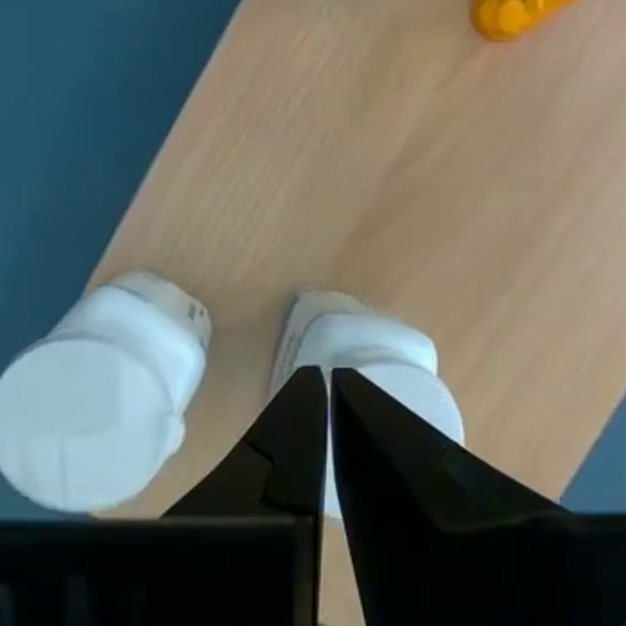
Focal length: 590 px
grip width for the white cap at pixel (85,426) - 0.037 metres.
